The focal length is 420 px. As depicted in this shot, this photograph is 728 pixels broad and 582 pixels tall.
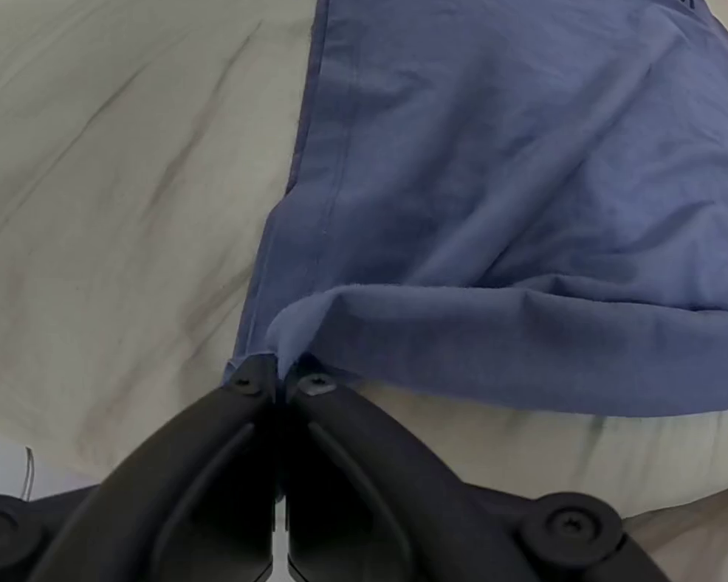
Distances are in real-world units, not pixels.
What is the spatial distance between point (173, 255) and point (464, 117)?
0.153 meters

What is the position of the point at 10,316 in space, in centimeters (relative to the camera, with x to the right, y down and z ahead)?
(-13.2, 1.8, 12.3)

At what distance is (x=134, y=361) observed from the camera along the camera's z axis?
0.435 feet

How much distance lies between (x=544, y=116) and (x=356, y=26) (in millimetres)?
120

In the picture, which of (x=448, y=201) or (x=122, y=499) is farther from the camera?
(x=448, y=201)

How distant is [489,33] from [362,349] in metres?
0.220

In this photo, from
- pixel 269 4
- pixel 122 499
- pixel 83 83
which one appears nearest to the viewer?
pixel 122 499

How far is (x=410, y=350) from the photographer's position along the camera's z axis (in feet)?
0.477

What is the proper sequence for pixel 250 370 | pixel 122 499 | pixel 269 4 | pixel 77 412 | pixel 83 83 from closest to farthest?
pixel 122 499, pixel 250 370, pixel 77 412, pixel 83 83, pixel 269 4

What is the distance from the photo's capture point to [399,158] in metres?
0.180

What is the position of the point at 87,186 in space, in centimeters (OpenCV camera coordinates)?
(-11.4, -3.9, 14.4)

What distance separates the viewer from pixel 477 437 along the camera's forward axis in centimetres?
15.9

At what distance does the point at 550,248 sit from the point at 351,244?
92mm

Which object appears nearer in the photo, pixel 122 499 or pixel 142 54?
pixel 122 499

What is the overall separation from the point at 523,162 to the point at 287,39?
0.140 metres

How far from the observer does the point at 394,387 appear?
160 millimetres

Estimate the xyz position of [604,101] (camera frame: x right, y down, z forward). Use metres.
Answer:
(0.159, -0.107, 0.224)

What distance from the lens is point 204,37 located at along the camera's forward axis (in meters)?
0.180

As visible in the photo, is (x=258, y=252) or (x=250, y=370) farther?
(x=258, y=252)

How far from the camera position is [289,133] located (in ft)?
0.571

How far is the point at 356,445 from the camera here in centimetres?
7.8

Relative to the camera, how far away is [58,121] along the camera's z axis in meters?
0.147

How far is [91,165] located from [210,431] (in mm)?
136
